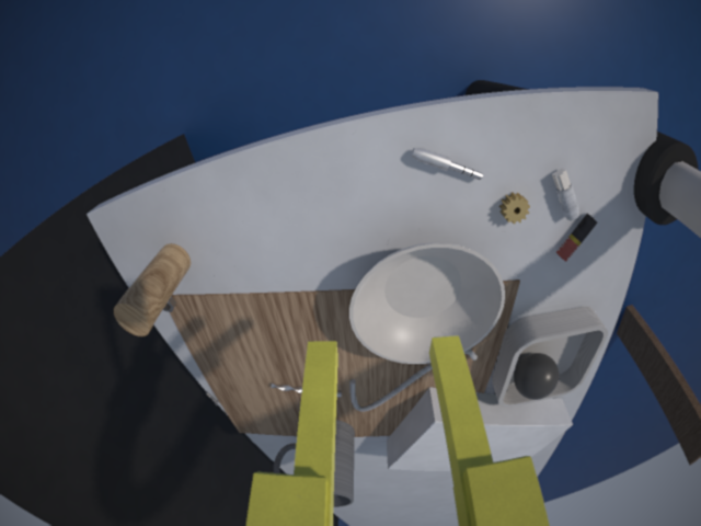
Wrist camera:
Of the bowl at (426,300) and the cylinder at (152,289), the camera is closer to the cylinder.
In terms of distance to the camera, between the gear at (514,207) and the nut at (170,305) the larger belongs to the nut.
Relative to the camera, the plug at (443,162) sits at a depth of 232 mm.
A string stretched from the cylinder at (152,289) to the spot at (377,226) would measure 193 mm.
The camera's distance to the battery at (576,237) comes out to 260 mm.
